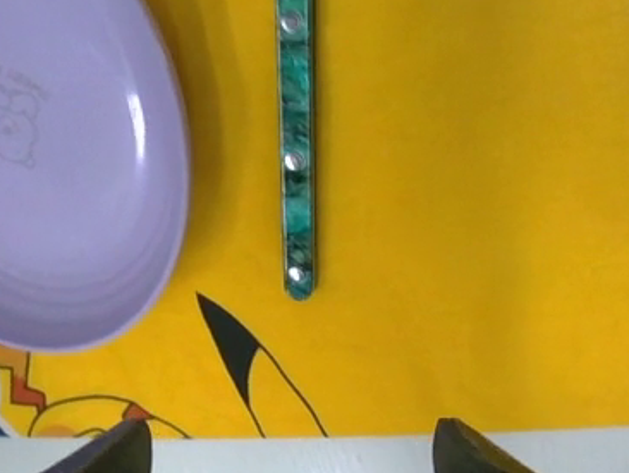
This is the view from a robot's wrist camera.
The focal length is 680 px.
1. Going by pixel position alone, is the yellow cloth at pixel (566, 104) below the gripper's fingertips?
no
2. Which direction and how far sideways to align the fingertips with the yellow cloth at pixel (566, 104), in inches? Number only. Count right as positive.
+3.3
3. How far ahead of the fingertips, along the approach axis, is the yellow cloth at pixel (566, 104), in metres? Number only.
0.108
